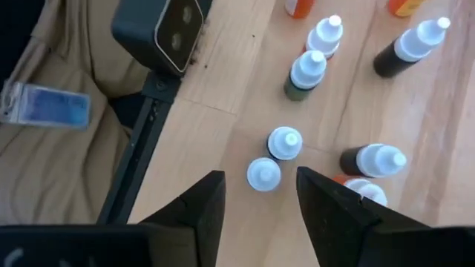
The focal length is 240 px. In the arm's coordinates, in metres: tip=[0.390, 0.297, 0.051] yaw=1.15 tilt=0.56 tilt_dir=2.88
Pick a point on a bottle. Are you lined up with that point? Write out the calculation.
Bottle: pixel (264, 173)
Where the gripper would land: (261, 176)
Error right in the image ~ 0.001 m
Error up in the image ~ 0.002 m
Image right, in the arm's axes = (cos(yaw), sin(yaw)) = (cos(1.15), sin(1.15)) = (0.408, 0.913)
Image up, in the arm's axes = (-sin(yaw), cos(yaw)) = (-0.913, 0.408)
Move = error right * image right + error up * image up = 0.001 * (0.408, 0.913) + 0.002 * (-0.913, 0.408) = (-0.001, 0.002) m
Target = tip + move = (0.390, 0.297) + (-0.001, 0.002) = (0.389, 0.299) m
Distance to move = sqrt((-0.001)**2 + 0.002**2) = 0.002 m
Lined up (within 0.02 m)? 0.002 < 0.02, so yes
